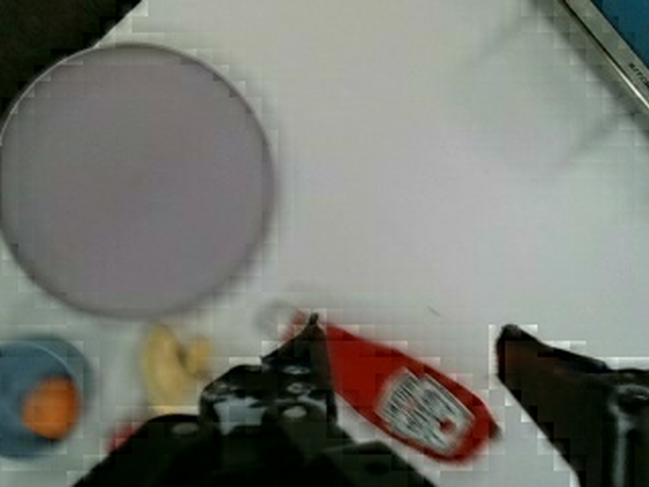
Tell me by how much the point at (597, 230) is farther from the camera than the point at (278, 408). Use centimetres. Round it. 50
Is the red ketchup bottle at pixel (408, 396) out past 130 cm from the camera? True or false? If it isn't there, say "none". False
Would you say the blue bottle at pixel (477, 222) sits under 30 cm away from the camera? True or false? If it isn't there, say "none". none
